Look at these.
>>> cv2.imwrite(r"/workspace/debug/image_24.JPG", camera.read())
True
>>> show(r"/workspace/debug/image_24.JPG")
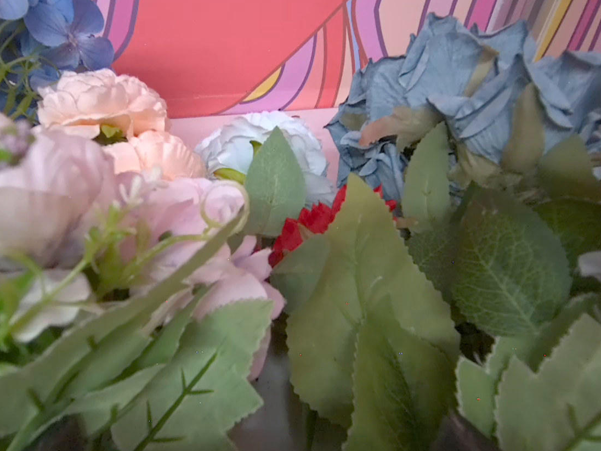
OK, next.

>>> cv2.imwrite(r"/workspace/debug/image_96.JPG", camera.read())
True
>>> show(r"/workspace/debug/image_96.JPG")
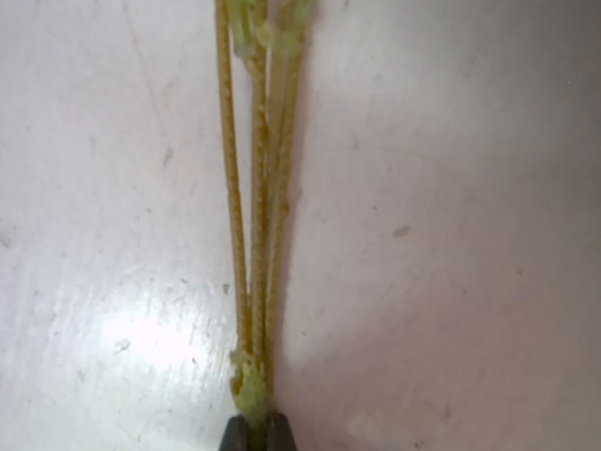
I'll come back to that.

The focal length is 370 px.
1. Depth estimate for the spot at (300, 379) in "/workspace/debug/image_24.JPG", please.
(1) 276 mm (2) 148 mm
(2) 148 mm
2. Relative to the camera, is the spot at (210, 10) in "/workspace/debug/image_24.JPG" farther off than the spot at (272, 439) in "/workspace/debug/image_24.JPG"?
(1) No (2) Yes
(2) Yes
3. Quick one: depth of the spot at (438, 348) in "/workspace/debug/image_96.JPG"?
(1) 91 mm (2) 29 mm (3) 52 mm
(1) 91 mm
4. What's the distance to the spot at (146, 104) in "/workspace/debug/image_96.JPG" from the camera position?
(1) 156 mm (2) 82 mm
(2) 82 mm
